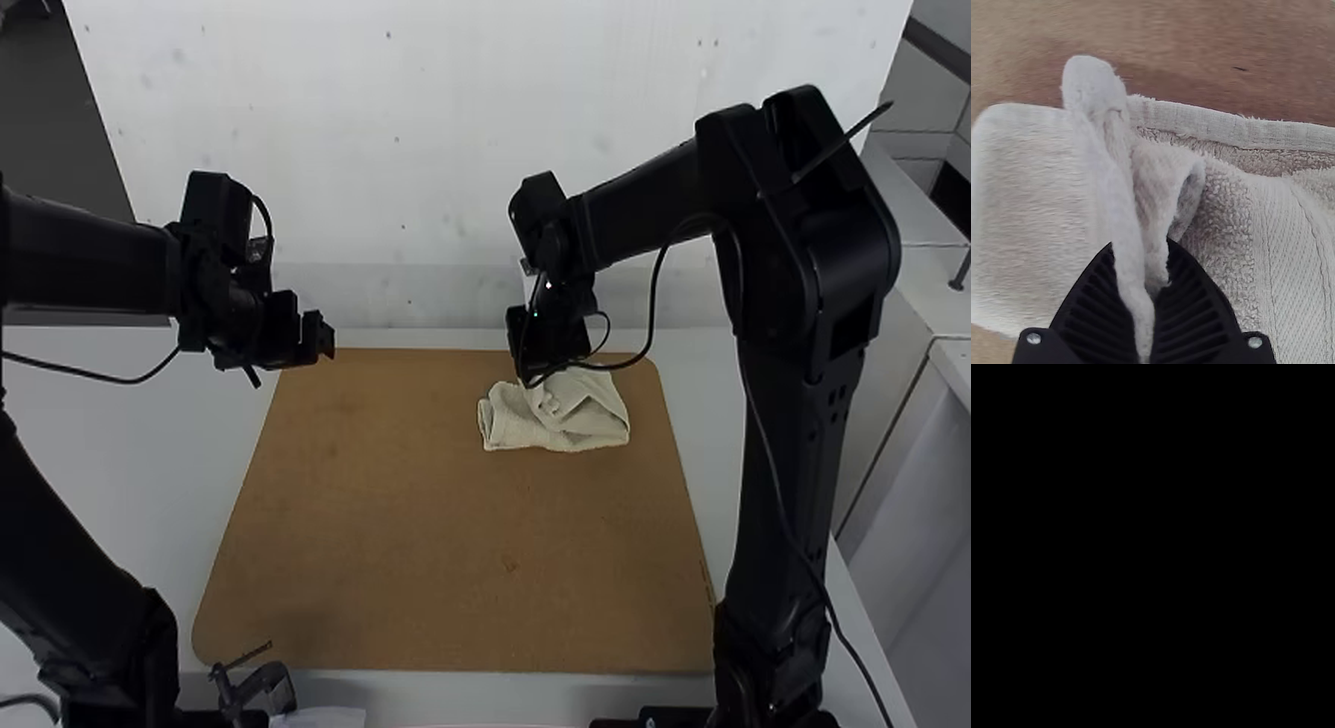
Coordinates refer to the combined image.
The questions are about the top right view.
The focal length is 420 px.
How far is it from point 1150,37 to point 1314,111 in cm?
8.6

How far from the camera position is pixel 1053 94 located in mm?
191

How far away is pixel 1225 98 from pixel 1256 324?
0.333 feet

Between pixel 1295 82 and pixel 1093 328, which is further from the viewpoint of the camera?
pixel 1295 82

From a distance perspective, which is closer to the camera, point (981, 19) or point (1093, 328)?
point (1093, 328)

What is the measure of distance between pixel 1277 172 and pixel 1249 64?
5.5cm

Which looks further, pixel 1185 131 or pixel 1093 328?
pixel 1185 131

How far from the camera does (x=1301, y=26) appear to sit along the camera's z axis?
18.7 cm

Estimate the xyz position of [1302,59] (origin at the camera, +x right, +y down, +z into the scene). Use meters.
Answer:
(0.074, -0.061, 0.187)

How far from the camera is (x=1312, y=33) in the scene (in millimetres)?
187

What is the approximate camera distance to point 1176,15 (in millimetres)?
188

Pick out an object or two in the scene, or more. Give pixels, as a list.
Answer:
- straight hem (1228, 127)
- flat woven band (1297, 259)

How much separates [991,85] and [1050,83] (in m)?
0.032

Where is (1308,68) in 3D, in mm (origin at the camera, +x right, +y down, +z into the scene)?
(77, -57, 187)

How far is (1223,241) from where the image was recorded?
160 mm

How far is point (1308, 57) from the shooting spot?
7.37 inches

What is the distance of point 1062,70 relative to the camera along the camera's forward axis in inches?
7.49

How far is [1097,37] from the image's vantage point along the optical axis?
0.190 metres
